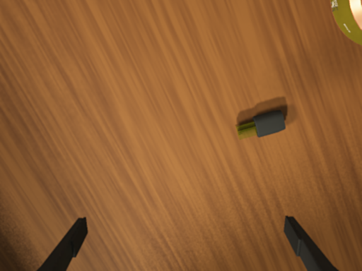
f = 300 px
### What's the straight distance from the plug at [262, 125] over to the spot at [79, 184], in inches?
Approximately 7 inches

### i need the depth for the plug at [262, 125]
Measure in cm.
Approximately 24 centimetres

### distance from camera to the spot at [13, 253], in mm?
Approximately 295 millimetres

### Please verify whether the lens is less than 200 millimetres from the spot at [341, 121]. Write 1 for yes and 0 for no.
0

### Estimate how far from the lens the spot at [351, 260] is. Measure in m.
Approximately 0.28 metres

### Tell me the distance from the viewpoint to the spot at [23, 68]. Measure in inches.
Approximately 9 inches

